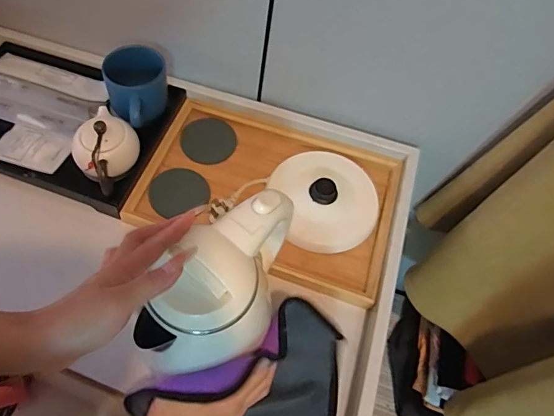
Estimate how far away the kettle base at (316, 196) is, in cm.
58.9
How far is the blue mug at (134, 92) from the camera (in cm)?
61.5
